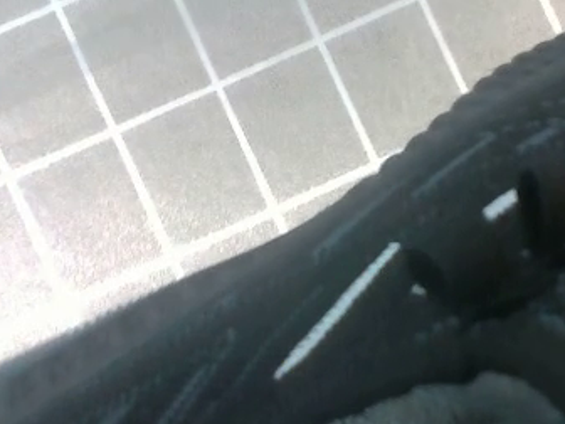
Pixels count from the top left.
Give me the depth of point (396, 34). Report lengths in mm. Close to 363 mm.
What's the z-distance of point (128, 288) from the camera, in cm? I'd estimate 35.2 cm.
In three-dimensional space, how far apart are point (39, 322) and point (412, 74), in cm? Around 15.6 cm, point to point.
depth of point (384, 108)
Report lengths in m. Roughly 0.359 m.
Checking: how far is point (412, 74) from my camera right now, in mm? That's 361 mm.
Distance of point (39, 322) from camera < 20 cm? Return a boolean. False
